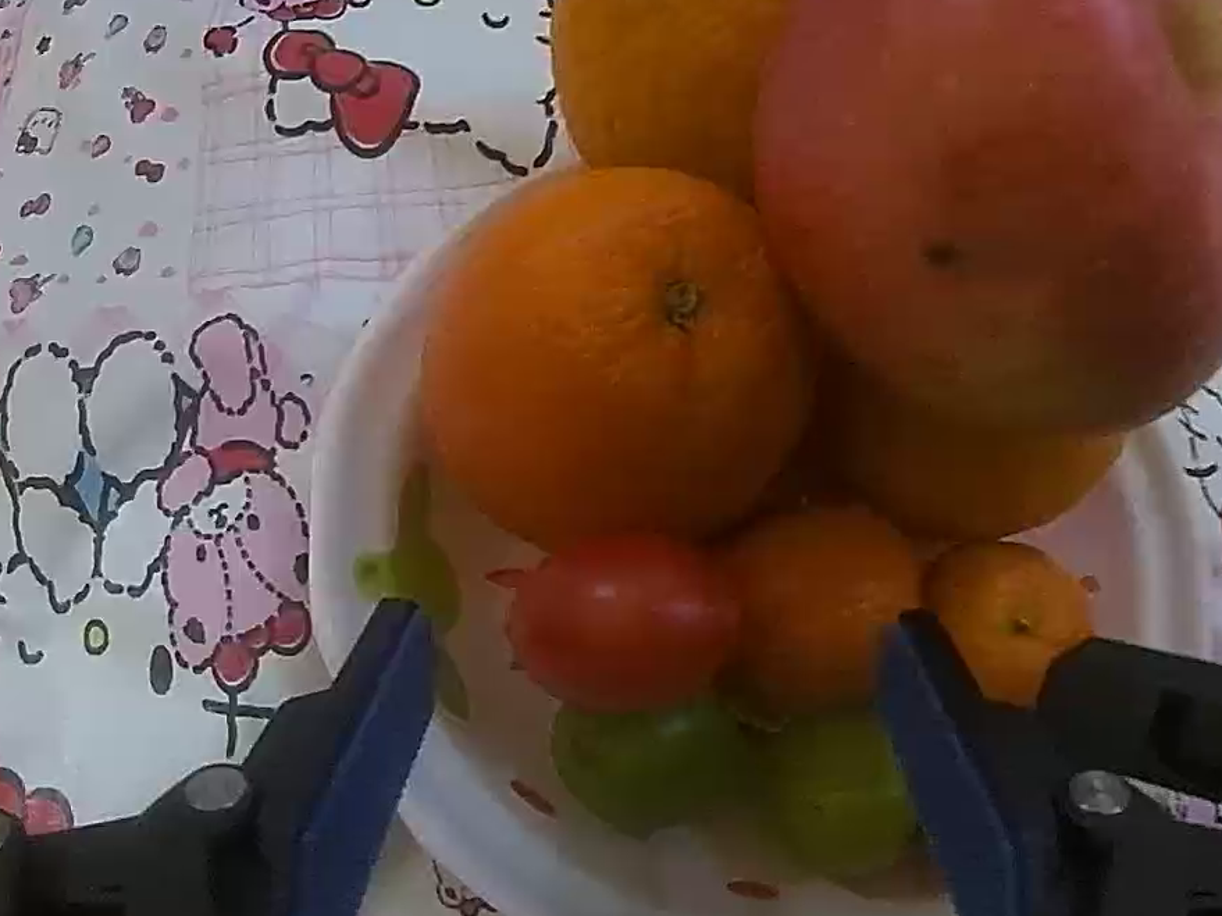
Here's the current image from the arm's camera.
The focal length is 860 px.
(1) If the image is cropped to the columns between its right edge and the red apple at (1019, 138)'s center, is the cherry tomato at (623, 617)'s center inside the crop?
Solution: no
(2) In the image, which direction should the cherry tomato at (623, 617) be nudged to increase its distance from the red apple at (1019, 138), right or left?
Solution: left
